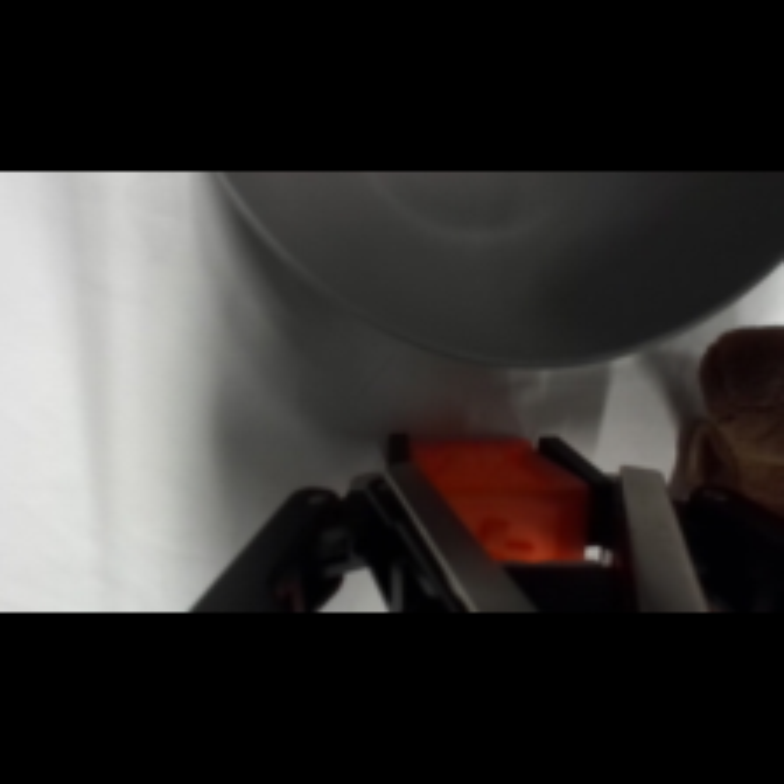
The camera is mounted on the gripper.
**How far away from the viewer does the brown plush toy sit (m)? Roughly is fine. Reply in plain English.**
About 0.14 m.

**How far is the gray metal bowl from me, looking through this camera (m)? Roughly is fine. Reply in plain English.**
About 0.15 m from the camera.

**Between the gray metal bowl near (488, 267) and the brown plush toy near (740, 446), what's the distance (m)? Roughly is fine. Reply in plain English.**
Estimated: 0.10 m.

